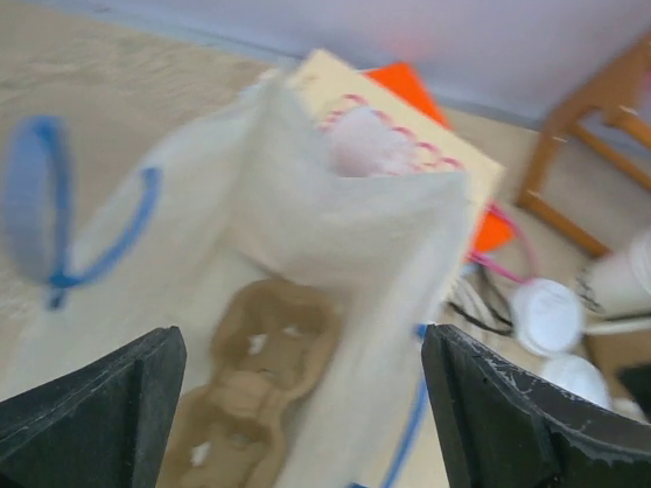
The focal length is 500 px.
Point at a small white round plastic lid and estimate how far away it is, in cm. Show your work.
Pixel: (548, 316)
Endpoints: (548, 280), (548, 355)
Apparent size = 355 − 280 = 75 px
Actual size ≈ 8.5 cm
Depth = focal length × actual size ÷ apparent size = 500 × 8.5 ÷ 75 = 56.7 cm
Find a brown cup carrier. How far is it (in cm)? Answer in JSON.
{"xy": [274, 342], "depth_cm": 46.3}
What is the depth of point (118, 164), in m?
0.500
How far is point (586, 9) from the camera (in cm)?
56.2
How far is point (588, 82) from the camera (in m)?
0.648
